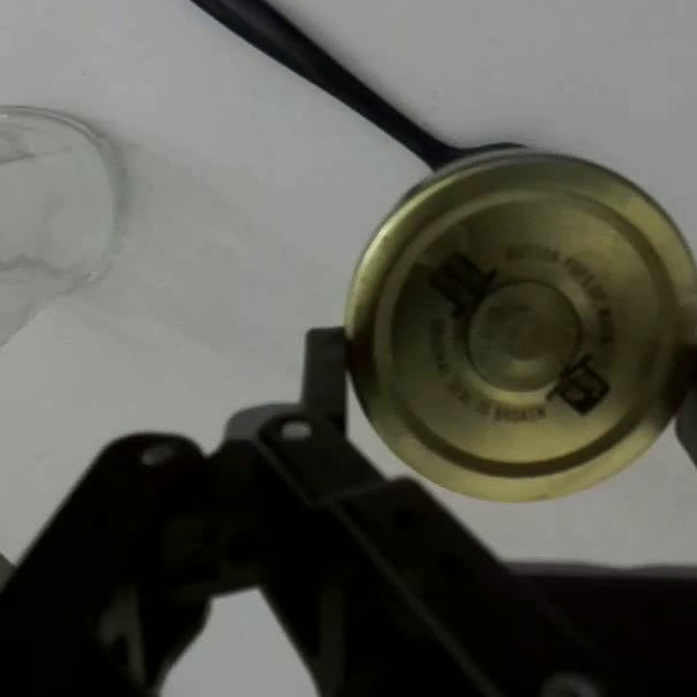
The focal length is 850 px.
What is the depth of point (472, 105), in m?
0.370
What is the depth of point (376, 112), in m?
0.364
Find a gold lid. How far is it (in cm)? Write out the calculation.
Position in the image: (522, 327)
Edges: (523, 152), (523, 500)
Apparent size = 500 - 152 = 348 px
Real size ~ 6.5 cm
Distance = focal length * real size / apparent size = 850 * 6.5 / 348 = 15.9 cm
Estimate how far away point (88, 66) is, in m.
0.374
